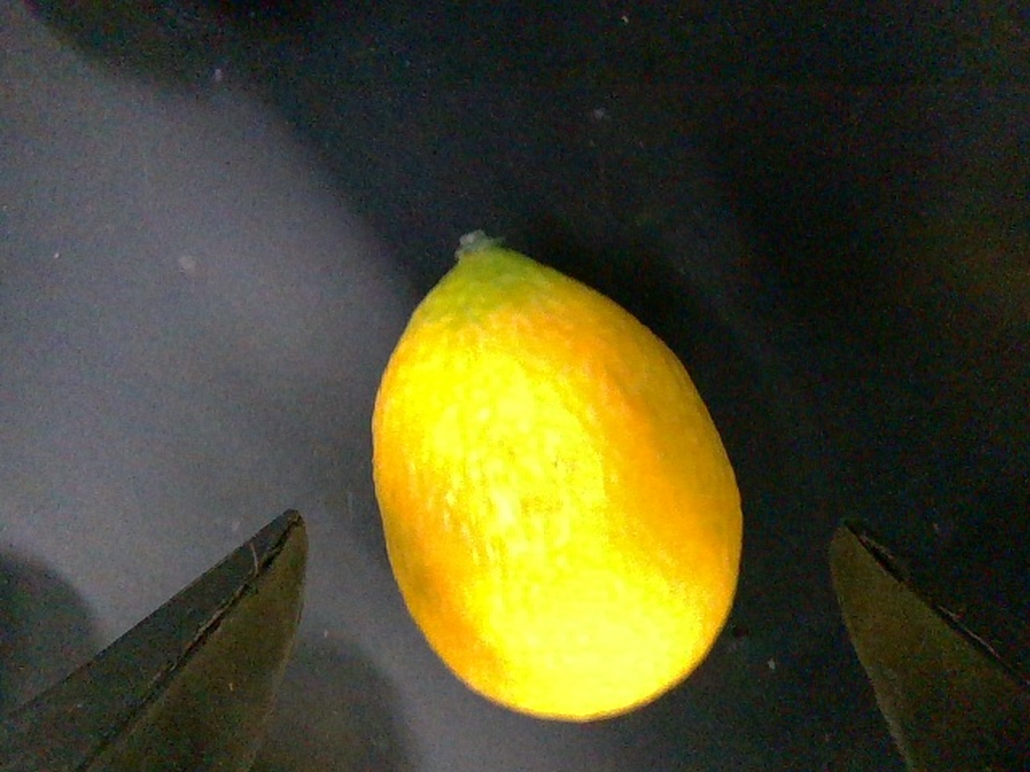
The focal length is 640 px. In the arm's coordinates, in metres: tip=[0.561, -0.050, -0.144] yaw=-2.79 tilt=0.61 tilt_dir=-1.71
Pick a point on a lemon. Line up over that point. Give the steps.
Lemon: at (556, 483)
Going straight down, the gripper lands at: (565, 537)
Offset right in the image ≈ -0.006 m
Offset up in the image ≈ 0.011 m
Image right, in the arm's axes = (cos(yaw), sin(yaw)) = (cos(-2.79), sin(-2.79)) = (-0.939, -0.344)
Image up, in the arm's axes = (-sin(yaw), cos(yaw)) = (0.344, -0.939)
Move = offset right × image right + offset up × image up = -0.006 × (-0.939, -0.344) + 0.011 × (0.344, -0.939) = (0.009, -0.008) m
Goal = tip + move = (0.561, -0.050) + (0.009, -0.008) = (0.570, -0.058) m
Length of the move = √(0.009² + (-0.008)²) = 0.012 m
Lined up before moving (within 0.02 m)? 0.012 < 0.02, so yes
